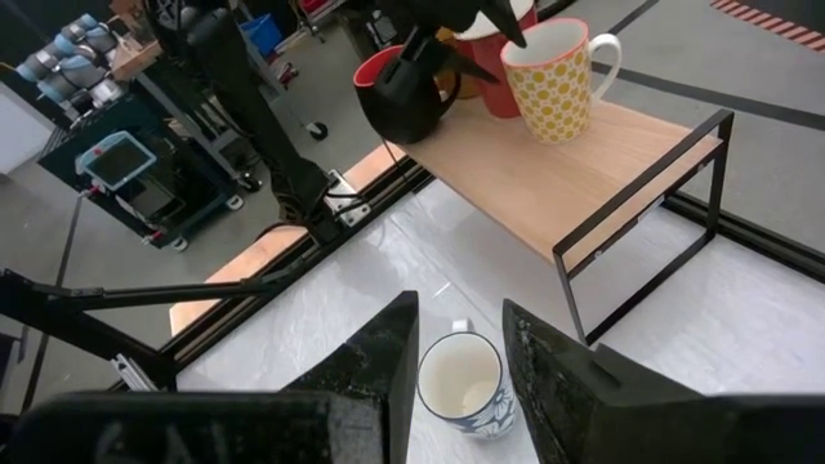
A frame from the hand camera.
Q1. Say which of the blue-and-white floral mug at <465, 386> and the yellow spotted mug at <545, 66> is closer to the gripper's fingertips. Reply in plain English.
A1. Should be the blue-and-white floral mug.

